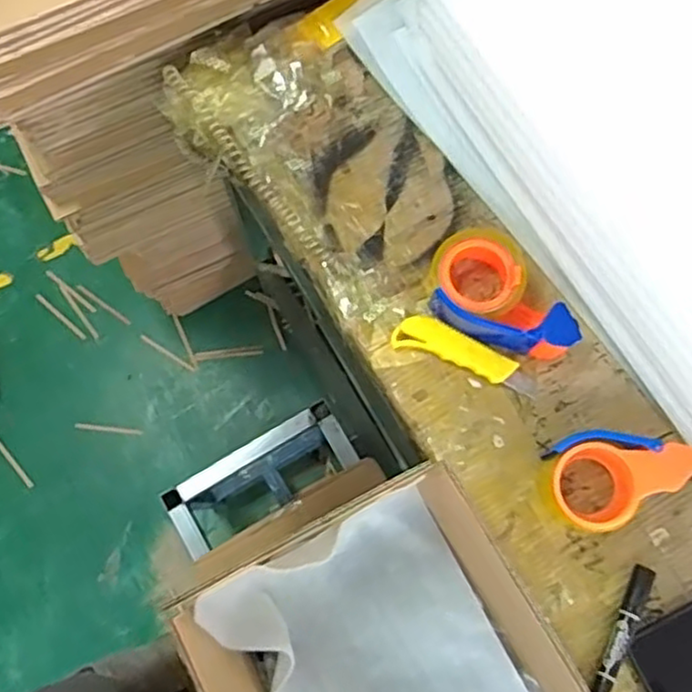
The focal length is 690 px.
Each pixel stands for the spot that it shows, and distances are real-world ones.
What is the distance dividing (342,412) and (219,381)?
272 millimetres

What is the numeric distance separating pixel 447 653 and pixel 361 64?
0.65 m

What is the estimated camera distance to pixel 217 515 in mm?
1393

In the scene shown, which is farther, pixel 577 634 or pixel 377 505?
pixel 377 505

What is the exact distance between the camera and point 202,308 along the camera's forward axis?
5.021 ft

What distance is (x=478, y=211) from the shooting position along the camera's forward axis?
29.66 inches

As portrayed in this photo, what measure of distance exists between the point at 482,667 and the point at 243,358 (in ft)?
3.00

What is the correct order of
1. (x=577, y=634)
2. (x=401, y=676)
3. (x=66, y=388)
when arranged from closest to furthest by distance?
(x=577, y=634) < (x=401, y=676) < (x=66, y=388)

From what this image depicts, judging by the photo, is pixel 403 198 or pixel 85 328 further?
pixel 85 328

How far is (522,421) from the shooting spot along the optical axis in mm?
708

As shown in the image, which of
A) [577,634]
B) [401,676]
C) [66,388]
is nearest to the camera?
[577,634]

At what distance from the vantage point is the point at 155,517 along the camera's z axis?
1.44 metres

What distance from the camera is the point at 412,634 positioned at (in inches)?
28.94

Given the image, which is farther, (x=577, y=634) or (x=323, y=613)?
(x=323, y=613)

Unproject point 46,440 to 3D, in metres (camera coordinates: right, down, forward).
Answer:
(-0.626, 0.197, 1.453)

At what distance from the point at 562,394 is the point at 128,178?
27.02 inches

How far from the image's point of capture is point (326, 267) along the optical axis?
733 millimetres

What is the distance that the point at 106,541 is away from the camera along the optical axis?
1419 mm

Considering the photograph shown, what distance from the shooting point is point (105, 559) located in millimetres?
1406

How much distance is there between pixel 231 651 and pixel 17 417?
985 millimetres

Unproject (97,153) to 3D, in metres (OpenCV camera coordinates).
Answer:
(-0.332, -0.258, 0.930)

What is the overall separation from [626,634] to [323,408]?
577 mm

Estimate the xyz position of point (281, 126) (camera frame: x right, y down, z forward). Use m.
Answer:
(-0.070, -0.239, 0.754)
